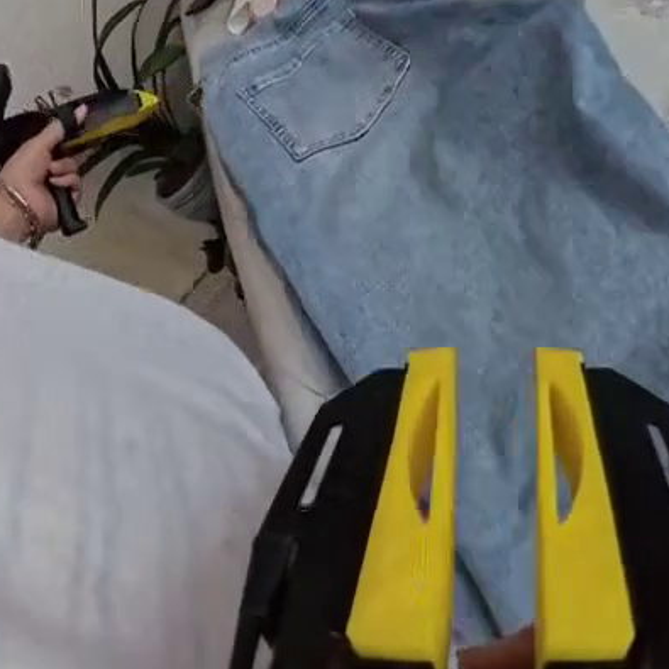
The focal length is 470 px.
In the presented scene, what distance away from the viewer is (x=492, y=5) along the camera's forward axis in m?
0.37

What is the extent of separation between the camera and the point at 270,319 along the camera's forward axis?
432 mm

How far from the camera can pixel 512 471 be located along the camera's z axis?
248 mm

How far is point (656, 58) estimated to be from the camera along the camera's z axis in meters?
0.29

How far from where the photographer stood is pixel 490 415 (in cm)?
26.7

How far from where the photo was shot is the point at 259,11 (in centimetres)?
73.2

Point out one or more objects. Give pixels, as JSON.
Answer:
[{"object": "jeans", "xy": [549, 263]}]

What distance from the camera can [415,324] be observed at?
321 millimetres
